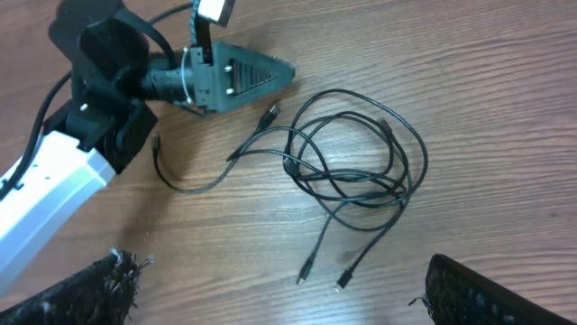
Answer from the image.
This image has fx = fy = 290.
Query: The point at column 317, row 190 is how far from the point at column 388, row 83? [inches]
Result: about 7.3 inches
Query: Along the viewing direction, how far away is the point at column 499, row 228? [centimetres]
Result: about 38.3 centimetres
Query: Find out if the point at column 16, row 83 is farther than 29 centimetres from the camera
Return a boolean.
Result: true
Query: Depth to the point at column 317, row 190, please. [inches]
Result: about 17.0 inches
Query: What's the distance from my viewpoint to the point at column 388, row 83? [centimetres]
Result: about 42.1 centimetres
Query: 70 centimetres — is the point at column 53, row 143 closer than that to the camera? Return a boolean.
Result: true
